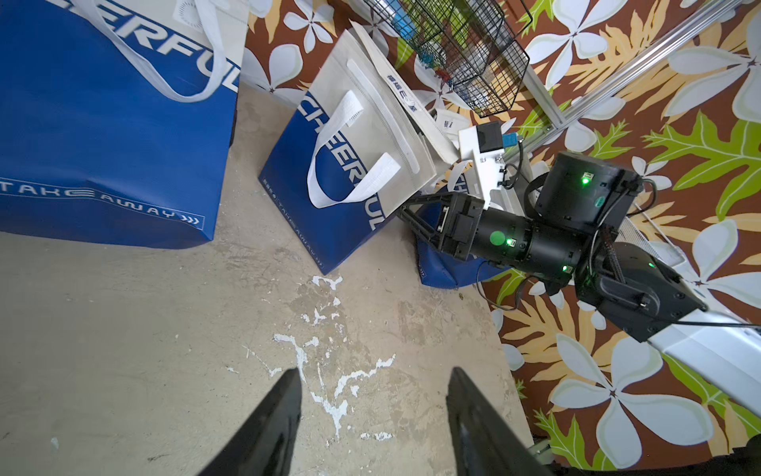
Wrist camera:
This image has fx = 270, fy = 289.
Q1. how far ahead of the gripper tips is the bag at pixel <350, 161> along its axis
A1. 29.1 centimetres

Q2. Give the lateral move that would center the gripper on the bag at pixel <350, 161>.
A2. left by 3.6 centimetres

